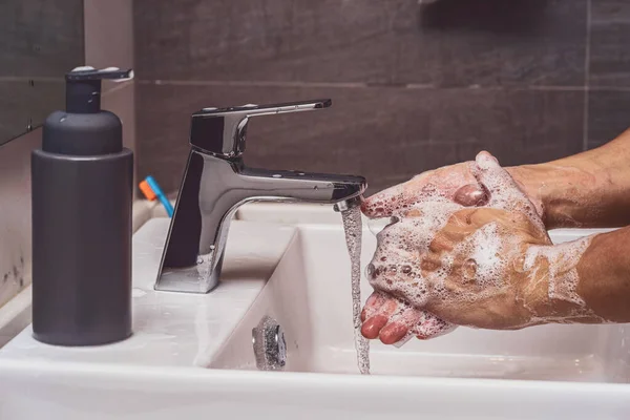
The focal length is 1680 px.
the chrome faucet camera range ... 120.8 centimetres.
the black soap dispenser camera range ... 104.3 centimetres.
the soap dispenser nozzle camera range ... 104.6 centimetres.
the point at <62, 206> camera range ... 104.2 centimetres.
the point at <523, 147> camera range ... 155.1 centimetres.
the point at <591, 278> camera range ... 106.6 centimetres.
range to the point at <595, 309> ... 107.3 centimetres.
